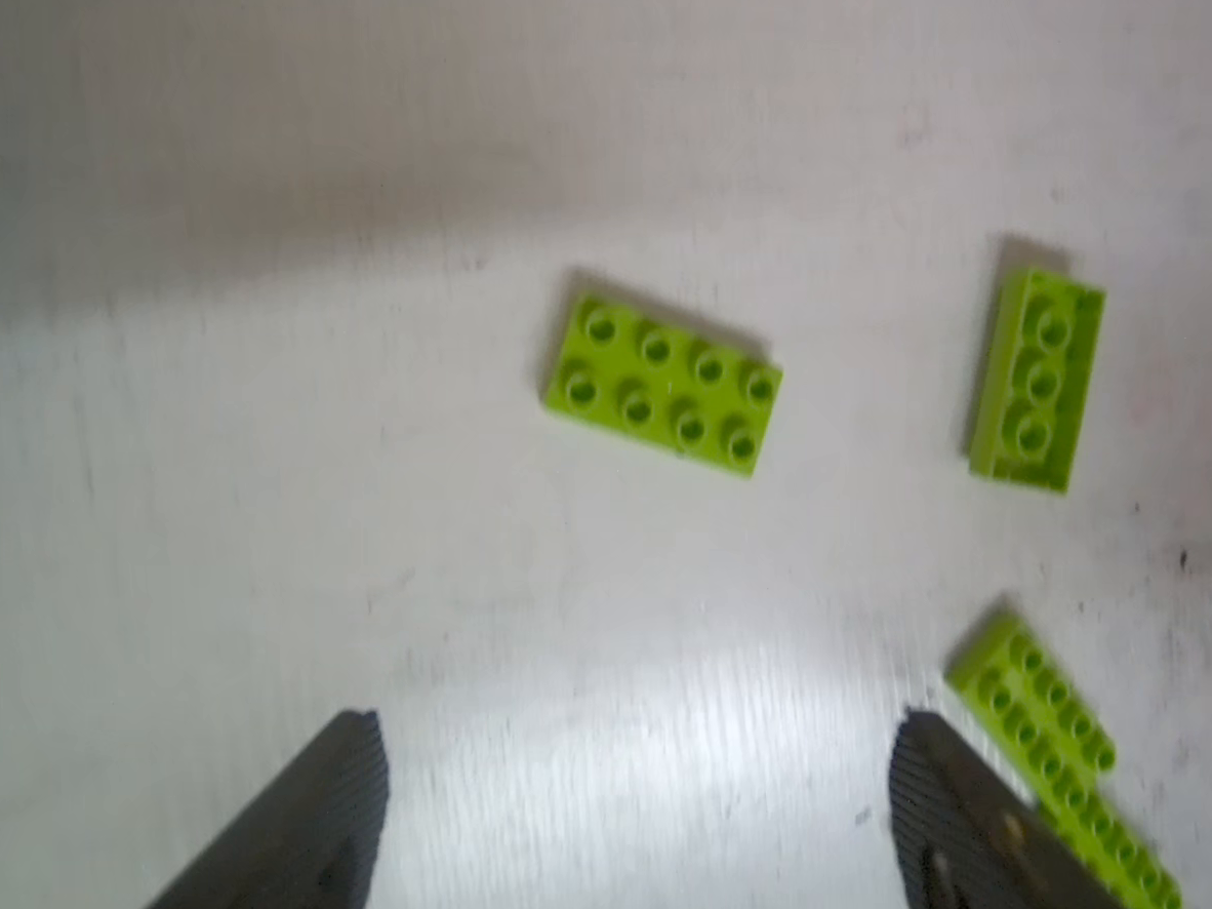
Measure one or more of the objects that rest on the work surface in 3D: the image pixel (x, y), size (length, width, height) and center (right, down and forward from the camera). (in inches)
- green toy brick: [634, 376]; [2.4, 1.2, 0.6]; [0.6, -0.8, 7.4] in

